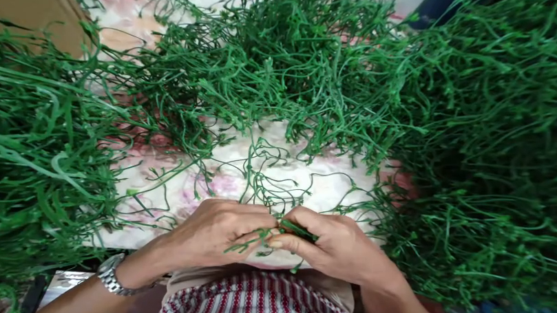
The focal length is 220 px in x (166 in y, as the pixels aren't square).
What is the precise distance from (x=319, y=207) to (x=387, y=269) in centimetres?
11.3

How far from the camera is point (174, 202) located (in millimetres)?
240

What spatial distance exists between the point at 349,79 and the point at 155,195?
302 millimetres

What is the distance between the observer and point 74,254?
15.0 centimetres

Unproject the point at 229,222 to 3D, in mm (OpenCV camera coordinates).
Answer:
(-38, 69, 160)

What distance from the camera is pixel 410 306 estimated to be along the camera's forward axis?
0.185 meters

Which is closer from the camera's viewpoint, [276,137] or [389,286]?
[389,286]

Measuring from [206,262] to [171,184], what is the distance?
13.8 cm

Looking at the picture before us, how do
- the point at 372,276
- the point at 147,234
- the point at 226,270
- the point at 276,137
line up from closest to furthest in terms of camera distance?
the point at 372,276
the point at 147,234
the point at 276,137
the point at 226,270

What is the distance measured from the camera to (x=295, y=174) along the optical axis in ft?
0.973

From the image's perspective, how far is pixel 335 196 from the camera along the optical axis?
291 mm

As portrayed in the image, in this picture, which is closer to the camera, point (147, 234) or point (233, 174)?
point (147, 234)

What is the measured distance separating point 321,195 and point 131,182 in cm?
23.9

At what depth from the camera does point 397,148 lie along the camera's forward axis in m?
0.344

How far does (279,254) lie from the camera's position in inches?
9.09

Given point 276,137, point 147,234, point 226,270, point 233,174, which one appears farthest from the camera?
point 226,270

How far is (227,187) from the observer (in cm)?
26.4

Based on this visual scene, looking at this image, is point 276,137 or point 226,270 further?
point 226,270

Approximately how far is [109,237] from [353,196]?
0.304 metres

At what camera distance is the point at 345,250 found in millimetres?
172

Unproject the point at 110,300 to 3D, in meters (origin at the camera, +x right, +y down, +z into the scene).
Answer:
(-0.147, 0.166, 0.147)

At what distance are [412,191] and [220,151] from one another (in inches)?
10.59

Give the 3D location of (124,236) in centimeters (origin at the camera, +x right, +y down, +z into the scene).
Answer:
(-17.1, 11.5, 20.6)
